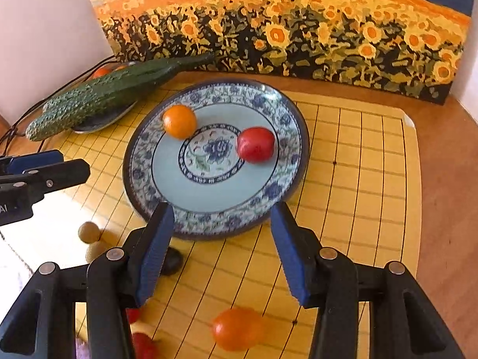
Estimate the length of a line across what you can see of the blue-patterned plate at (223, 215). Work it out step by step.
True size: about 17.2 cm
Opposite edges: (129, 200), (302, 118)
Size in the image = sqrt((302 - 129)^2 + (200 - 118)^2) = 191 px
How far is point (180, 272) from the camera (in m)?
0.171
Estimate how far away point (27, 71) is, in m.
0.357
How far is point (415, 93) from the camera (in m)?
0.210
